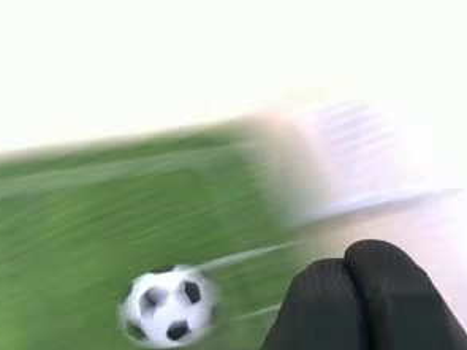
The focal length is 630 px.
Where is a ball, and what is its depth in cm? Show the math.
Location: (167, 309)
Edges: (119, 315), (216, 301)
Span in pixels = sqrt((216 - 119)**2 + (315 - 301)**2) = 98 px
Real span ~ 3.0 cm
Depth = focal length * real span / span in pixels = 630 * 3.0 / 98 = 19.3 cm
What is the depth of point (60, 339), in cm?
18.7
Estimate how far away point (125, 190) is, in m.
0.228
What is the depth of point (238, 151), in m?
0.248
